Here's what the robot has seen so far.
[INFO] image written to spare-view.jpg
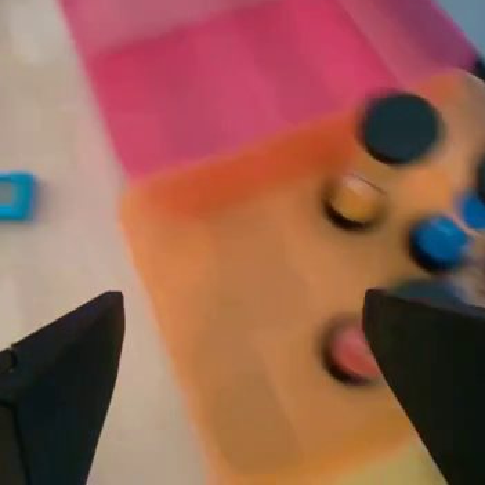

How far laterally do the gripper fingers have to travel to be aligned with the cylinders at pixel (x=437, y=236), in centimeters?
14.1 cm right
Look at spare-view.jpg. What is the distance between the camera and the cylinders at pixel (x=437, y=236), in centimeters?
29.7 cm
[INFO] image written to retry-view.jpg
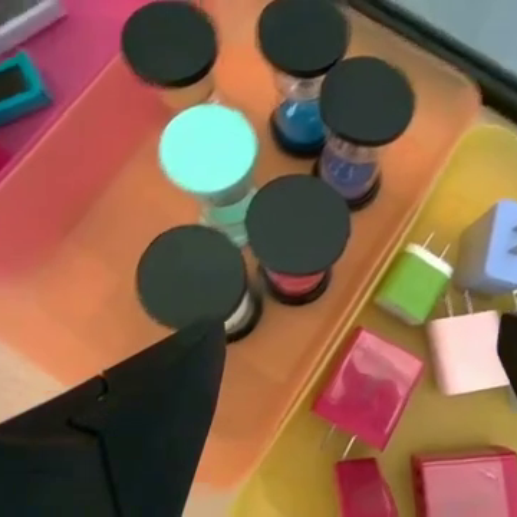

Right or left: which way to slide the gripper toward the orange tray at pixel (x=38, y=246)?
Left
